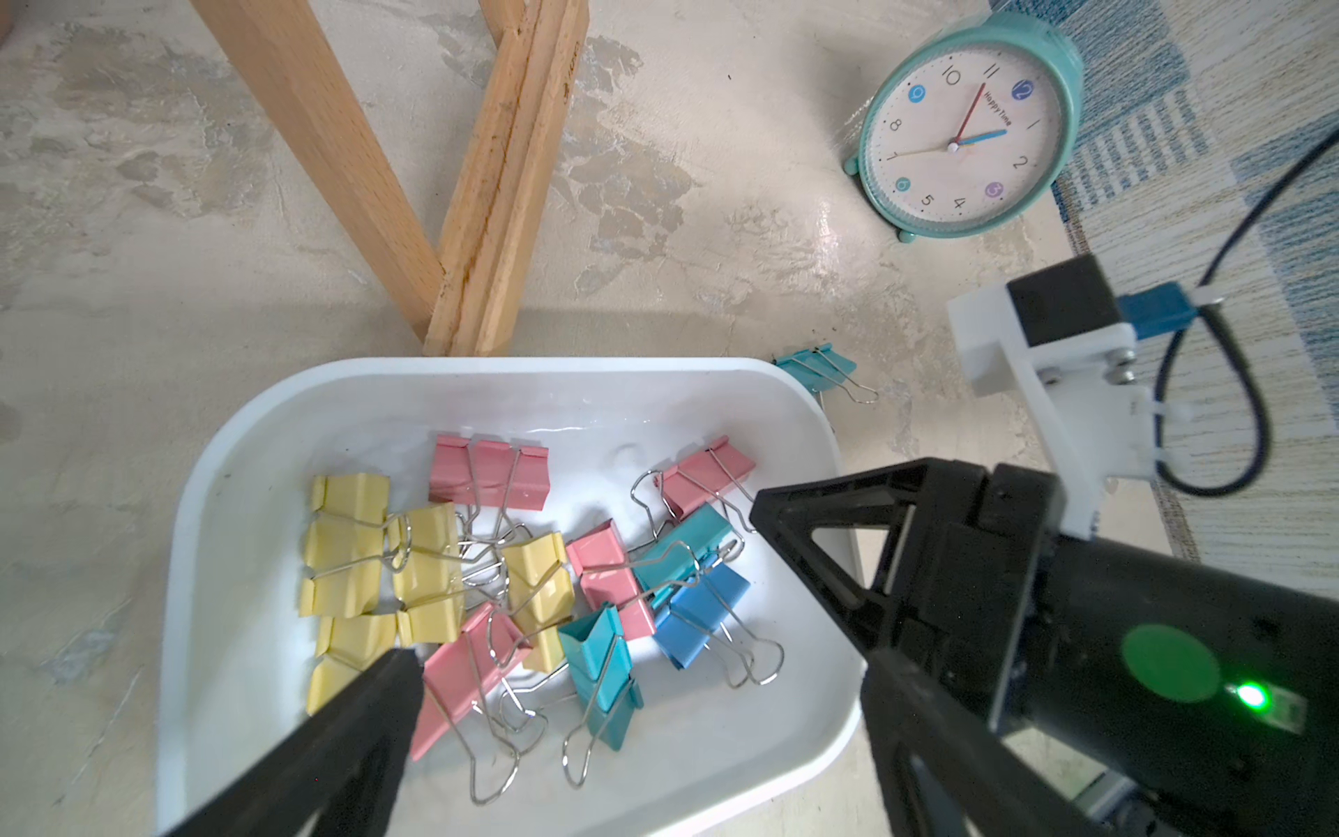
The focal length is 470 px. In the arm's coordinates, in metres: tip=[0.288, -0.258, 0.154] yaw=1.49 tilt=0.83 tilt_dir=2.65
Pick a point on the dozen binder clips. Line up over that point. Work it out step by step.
Dozen binder clips: pixel (508, 579)
Spot straight below the gripper: (538, 607)
Offset right in the image ≈ -0.011 m
Offset up in the image ≈ 0.010 m
Image right, in the arm's axes = (cos(yaw), sin(yaw)) = (cos(1.49), sin(1.49)) = (0.081, 0.997)
Image up, in the arm's axes = (-sin(yaw), cos(yaw)) = (-0.997, 0.081)
Move = offset right · image right + offset up · image up = -0.011 · (0.081, 0.997) + 0.010 · (-0.997, 0.081) = (-0.011, -0.010) m
Goal = tip + move = (0.288, -0.258) + (-0.011, -0.010) = (0.277, -0.268) m
Length of the move = √((-0.011)² + (-0.010)²) = 0.015 m
Lined up before the move (within 0.02 m)? 0.015 < 0.02, so yes
